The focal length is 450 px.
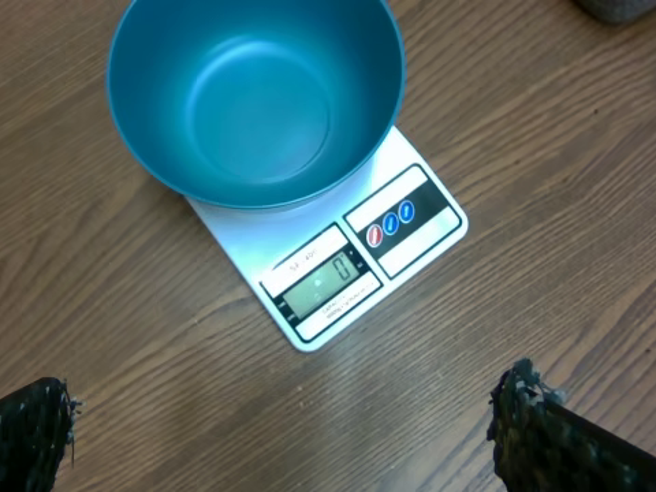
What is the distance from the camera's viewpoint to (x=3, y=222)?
319 millimetres

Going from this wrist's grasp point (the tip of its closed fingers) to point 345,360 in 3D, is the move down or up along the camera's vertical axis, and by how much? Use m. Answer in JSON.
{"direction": "down", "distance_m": 0.046}

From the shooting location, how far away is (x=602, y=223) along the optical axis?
34.7 cm

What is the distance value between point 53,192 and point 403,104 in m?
0.28

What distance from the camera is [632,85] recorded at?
0.37 m

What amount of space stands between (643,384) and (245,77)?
34.9cm

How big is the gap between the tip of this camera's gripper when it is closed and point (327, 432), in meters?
0.23

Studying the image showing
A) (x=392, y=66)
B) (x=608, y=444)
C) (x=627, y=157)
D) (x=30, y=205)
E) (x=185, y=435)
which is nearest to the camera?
(x=608, y=444)

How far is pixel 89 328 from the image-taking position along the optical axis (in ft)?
1.01

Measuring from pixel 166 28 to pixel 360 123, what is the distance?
0.451ft

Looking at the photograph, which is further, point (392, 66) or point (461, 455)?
point (461, 455)

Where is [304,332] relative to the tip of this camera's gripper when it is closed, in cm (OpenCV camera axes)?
(-0.7, 2.5, 20.6)

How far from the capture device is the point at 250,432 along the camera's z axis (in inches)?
11.83

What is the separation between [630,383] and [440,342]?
132 millimetres

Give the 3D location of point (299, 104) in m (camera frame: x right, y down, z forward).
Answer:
(-0.020, -0.099, 0.309)

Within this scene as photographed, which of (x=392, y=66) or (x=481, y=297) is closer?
(x=392, y=66)

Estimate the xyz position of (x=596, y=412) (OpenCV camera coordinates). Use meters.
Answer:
(0.182, 0.114, 0.319)

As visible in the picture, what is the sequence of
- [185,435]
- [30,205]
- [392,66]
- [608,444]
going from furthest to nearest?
[30,205] > [185,435] > [392,66] > [608,444]

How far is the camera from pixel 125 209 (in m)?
0.33

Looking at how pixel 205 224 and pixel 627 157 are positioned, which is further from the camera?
pixel 627 157

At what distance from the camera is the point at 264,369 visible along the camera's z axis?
0.31 m

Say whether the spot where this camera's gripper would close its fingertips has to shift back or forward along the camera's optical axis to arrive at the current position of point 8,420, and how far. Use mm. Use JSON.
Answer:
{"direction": "back", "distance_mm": 24}

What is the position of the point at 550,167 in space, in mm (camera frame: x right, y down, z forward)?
(168, -60, 354)

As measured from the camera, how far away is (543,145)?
357 mm

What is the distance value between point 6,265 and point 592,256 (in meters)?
0.44

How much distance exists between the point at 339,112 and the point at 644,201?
239 mm

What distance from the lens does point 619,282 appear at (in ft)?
1.11
